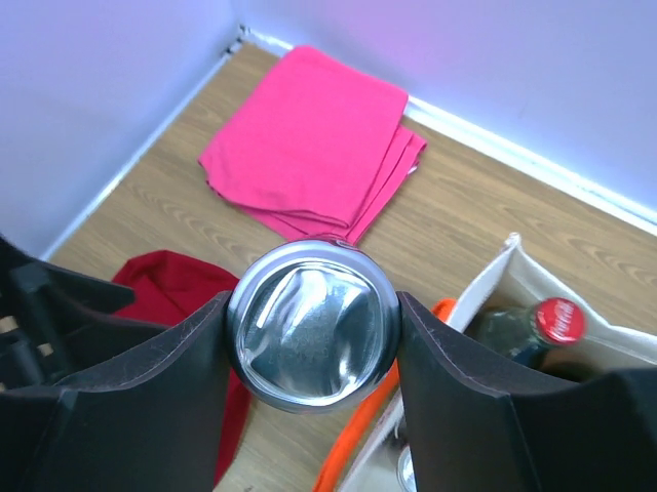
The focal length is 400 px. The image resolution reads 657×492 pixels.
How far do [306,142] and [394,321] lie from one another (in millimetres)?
496

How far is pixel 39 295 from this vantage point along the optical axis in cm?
18.3

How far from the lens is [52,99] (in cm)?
52.4

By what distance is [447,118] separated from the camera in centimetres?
61.1

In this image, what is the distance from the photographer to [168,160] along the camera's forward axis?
0.626 meters

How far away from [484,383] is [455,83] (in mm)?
571

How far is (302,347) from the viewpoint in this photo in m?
0.121

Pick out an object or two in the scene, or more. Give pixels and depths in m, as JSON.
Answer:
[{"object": "beverage can", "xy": [314, 336], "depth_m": 0.121}]

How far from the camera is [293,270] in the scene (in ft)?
0.403

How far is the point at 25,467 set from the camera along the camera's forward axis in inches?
1.87

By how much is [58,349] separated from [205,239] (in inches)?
15.26

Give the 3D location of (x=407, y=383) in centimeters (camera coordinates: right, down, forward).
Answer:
(2.1, 3.8, 11.2)

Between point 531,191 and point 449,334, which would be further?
point 531,191

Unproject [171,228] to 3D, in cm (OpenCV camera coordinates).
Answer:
(-23.1, -2.9, 58.4)

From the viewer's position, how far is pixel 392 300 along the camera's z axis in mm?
123

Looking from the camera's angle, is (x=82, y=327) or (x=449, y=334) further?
(x=82, y=327)

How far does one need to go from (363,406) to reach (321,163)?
334 millimetres

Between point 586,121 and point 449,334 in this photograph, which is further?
point 586,121
